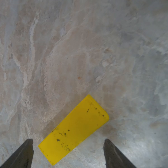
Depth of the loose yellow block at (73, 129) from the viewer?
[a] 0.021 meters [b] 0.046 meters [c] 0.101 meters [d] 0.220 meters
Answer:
[c]
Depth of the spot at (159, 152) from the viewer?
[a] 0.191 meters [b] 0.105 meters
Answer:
[b]
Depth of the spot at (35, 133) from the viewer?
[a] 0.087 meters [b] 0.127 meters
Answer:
[b]
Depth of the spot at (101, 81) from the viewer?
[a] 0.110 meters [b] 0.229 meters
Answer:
[a]
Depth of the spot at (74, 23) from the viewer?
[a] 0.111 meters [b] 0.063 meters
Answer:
[a]
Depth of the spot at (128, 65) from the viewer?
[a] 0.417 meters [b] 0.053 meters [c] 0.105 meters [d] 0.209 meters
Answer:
[c]
